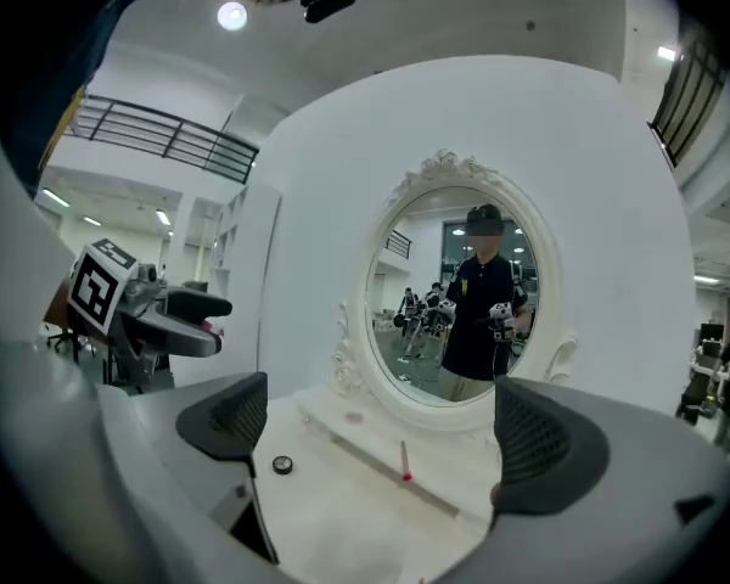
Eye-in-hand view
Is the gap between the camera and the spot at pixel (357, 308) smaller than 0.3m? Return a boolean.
False
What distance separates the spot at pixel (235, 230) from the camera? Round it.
1.21m.
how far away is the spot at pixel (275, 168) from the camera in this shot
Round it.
1.60m.
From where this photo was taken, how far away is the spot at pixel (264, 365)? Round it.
1.21m.
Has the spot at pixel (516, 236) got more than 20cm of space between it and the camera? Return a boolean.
True
